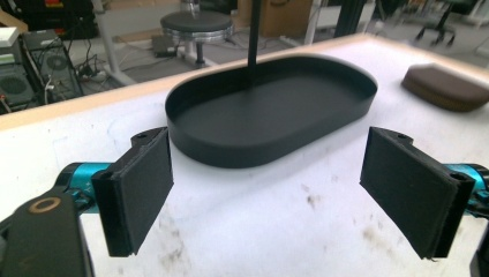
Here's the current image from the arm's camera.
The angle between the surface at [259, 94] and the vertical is 89°.
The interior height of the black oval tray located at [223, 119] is 0.028m.
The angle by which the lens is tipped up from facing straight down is 51°.
